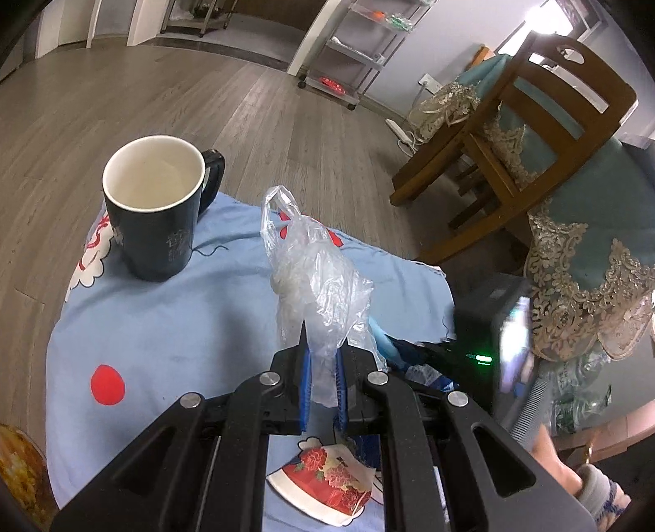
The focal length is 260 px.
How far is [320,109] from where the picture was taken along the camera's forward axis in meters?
1.07

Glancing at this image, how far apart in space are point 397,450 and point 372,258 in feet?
1.07

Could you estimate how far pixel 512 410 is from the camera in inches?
3.75

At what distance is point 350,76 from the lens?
46.21 inches

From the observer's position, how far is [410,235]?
0.88m

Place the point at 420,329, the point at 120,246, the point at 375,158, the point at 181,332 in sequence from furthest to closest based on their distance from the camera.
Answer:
the point at 375,158 > the point at 420,329 > the point at 181,332 > the point at 120,246

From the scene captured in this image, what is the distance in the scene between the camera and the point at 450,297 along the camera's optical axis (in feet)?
1.36

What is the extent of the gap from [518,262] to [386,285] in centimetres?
167.4

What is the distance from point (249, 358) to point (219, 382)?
38mm

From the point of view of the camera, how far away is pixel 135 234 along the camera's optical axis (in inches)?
5.61

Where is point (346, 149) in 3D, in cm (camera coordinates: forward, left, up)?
(97.4, -8.1, 48.1)

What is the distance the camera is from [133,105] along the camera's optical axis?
0.57 meters

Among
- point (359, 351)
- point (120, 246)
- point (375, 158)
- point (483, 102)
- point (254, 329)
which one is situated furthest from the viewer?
point (375, 158)

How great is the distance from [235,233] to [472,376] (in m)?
0.25

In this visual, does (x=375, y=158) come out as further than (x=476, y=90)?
Yes

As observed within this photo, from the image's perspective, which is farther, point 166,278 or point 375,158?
point 375,158

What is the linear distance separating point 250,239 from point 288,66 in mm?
1461

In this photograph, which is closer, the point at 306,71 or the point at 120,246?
the point at 120,246

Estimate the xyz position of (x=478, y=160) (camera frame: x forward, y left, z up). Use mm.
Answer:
(595, -432, 304)

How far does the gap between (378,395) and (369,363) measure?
0.061ft

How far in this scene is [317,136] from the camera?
0.92 metres

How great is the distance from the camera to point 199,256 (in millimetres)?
237

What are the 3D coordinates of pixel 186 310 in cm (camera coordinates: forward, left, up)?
(20.9, 13.1, -4.1)
